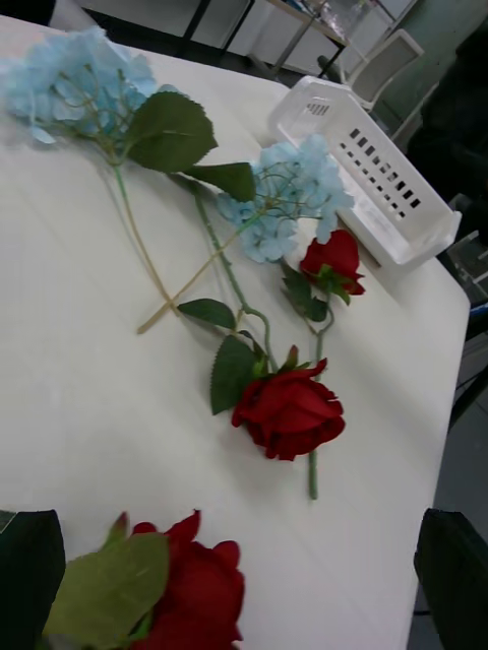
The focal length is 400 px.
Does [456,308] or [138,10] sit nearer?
[456,308]

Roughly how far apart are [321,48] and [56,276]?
4.503 meters

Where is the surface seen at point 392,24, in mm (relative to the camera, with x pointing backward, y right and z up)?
(-4035, 1546, 3084)

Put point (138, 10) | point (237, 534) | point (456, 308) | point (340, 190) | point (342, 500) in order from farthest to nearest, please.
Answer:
point (138, 10) > point (456, 308) > point (340, 190) > point (342, 500) > point (237, 534)

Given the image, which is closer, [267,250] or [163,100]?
[163,100]

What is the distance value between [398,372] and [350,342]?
0.093 meters

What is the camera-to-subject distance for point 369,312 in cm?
59.6

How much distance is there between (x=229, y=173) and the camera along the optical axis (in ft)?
1.476

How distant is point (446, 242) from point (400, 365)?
239 millimetres

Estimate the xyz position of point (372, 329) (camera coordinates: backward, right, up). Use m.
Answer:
(-0.572, 0.188, -0.006)

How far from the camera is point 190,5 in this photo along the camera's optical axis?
2.518 metres

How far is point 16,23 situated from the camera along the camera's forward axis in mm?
449

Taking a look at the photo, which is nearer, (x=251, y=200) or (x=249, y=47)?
(x=251, y=200)

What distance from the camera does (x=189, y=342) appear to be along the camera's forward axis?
349 mm

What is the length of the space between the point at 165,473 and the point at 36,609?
18.7cm

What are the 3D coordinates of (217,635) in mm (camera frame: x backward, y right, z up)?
(-181, -11, -143)

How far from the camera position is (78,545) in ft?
0.718

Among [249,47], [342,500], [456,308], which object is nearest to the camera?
[342,500]

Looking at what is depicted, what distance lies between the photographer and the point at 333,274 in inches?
19.63

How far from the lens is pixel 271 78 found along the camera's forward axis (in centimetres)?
342.4

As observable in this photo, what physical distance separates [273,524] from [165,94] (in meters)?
0.400

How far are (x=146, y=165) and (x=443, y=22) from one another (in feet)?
16.611

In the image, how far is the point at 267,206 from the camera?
1.517 ft
